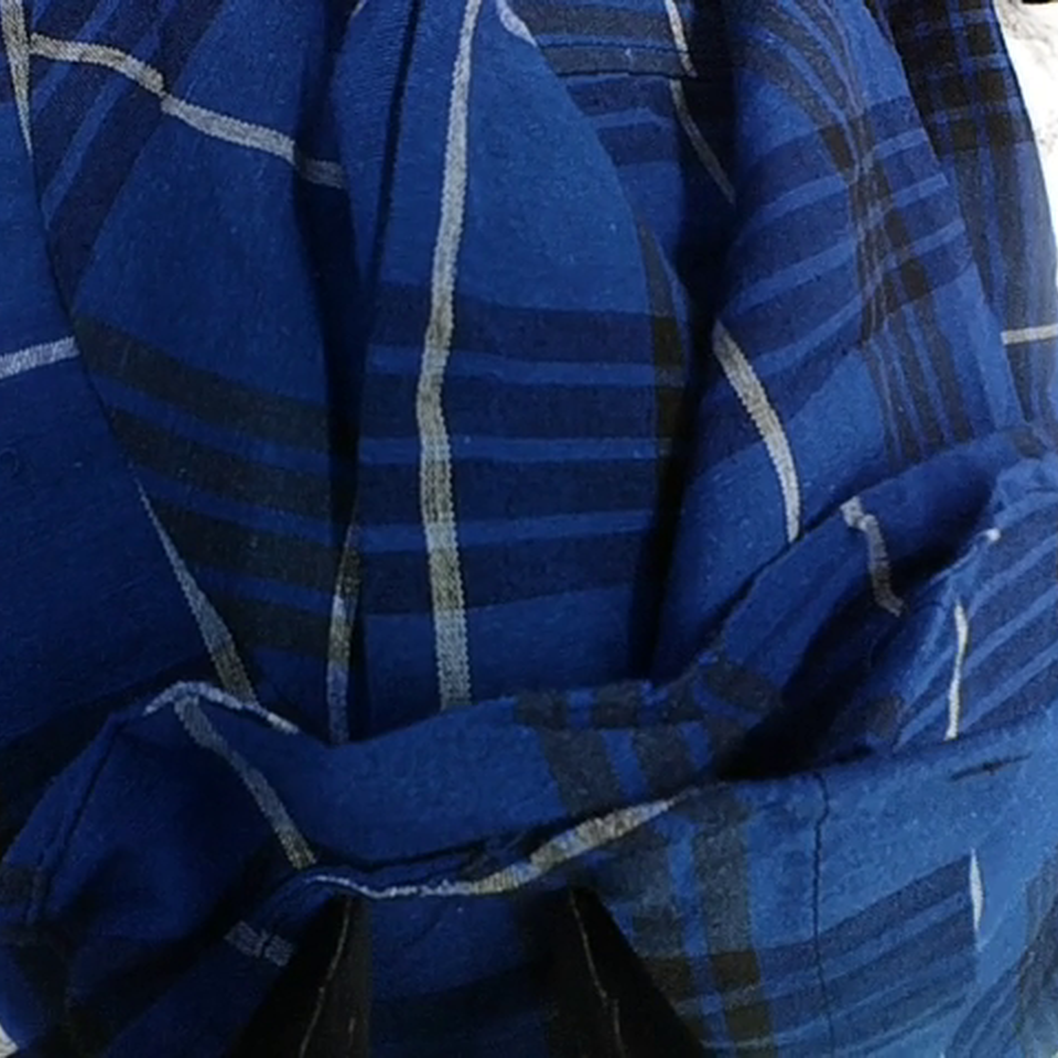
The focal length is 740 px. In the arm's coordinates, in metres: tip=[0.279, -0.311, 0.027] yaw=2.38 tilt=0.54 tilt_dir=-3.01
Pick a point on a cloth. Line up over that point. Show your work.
Cloth: at (450, 463)
Spot straight below the gripper: (463, 930)
Gap right in the image ~ 0.002 m
Gap up in the image ~ 0.064 m
Image right, in the arm's axes = (cos(yaw), sin(yaw)) = (cos(2.38), sin(2.38)) = (-0.724, 0.690)
Image up, in the arm's axes = (-sin(yaw), cos(yaw)) = (-0.690, -0.724)
Move = gap right * image right + gap up * image up = 0.002 * (-0.724, 0.690) + 0.064 * (-0.690, -0.724) = (-0.046, -0.045) m
Goal = tip + move = (0.279, -0.311) + (-0.046, -0.045) = (0.233, -0.356) m
Length of the move = sqrt((-0.046)**2 + (-0.045)**2) = 0.064 m
Lined up to begin with (within 0.02 m)? 0.064 >= 0.02, so no
